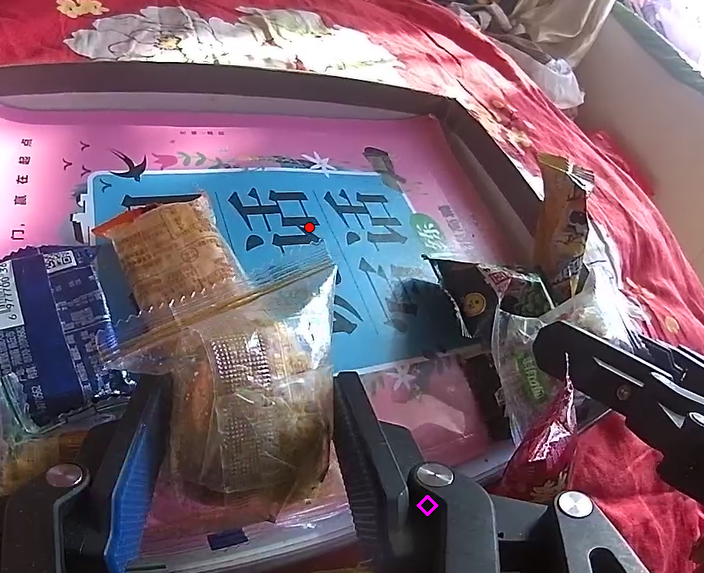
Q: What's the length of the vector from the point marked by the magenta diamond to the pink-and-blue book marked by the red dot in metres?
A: Approx. 0.162 m
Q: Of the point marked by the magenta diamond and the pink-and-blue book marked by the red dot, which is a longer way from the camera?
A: The pink-and-blue book marked by the red dot
